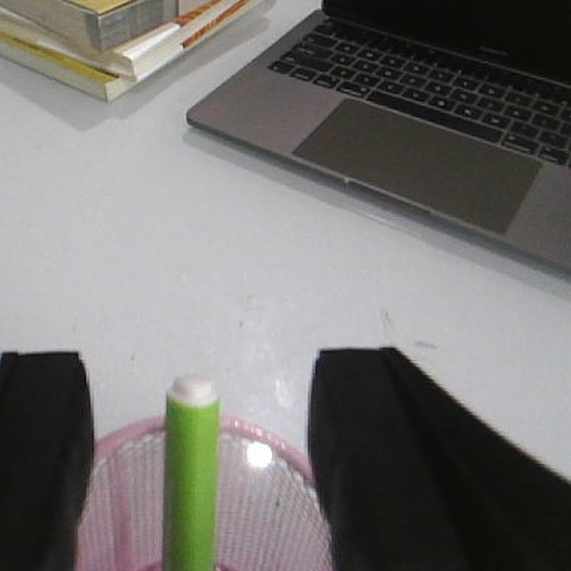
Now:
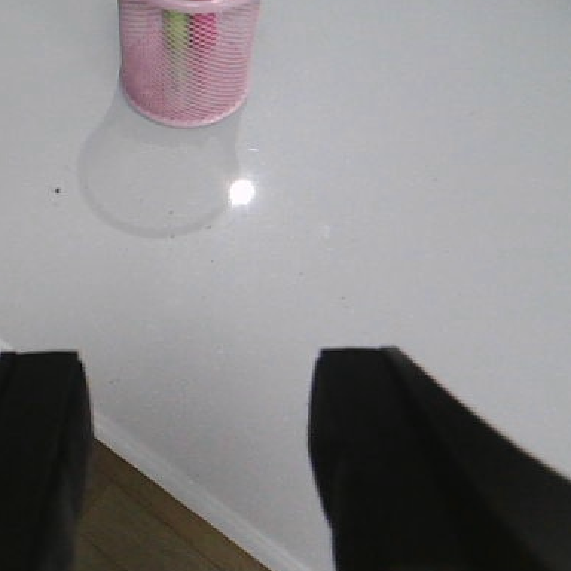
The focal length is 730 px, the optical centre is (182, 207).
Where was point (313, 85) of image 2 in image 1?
out of view
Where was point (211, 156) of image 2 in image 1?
out of view
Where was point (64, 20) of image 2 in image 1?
out of view
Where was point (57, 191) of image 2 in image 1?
out of view
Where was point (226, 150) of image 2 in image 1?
out of view
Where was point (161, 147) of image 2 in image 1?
out of view
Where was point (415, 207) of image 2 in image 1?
out of view
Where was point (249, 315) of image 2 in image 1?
out of view
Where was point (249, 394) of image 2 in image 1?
out of view
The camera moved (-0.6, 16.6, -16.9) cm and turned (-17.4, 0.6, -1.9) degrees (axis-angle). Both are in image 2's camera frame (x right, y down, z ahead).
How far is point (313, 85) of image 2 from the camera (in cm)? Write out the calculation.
In image 1: out of view, so can't triangulate
Estimated depth: about 46.2 cm
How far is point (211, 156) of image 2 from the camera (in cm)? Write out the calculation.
In image 1: out of view, so can't triangulate
Estimated depth: about 42.9 cm
